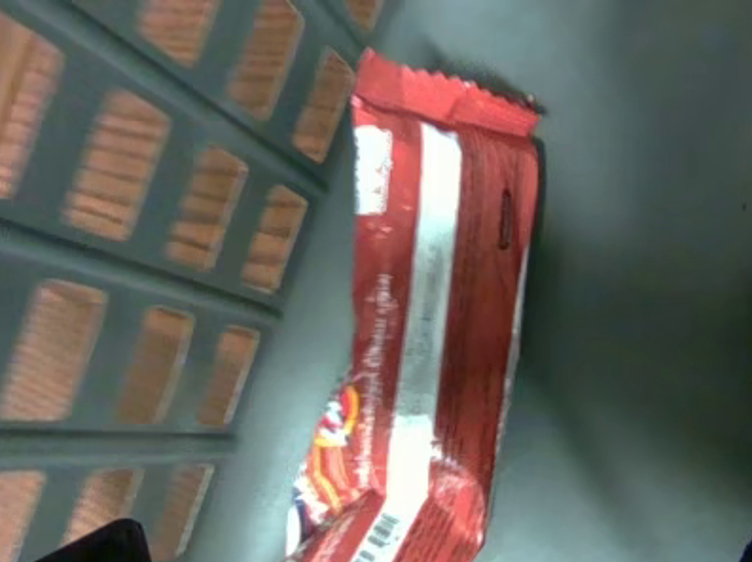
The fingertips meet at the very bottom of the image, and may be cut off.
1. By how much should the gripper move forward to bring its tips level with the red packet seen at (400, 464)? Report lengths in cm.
Approximately 3.5 cm.
